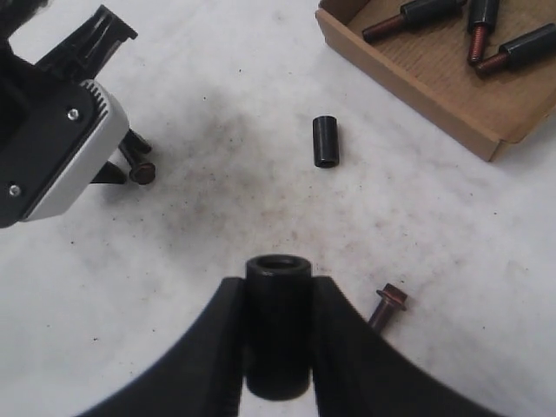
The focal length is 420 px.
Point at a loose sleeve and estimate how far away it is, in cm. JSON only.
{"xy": [327, 142], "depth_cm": 29.5}
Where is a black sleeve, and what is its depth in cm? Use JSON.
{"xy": [278, 334], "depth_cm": 10.6}
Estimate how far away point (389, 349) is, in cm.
8.0
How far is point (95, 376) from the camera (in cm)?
30.8
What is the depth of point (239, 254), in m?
0.305
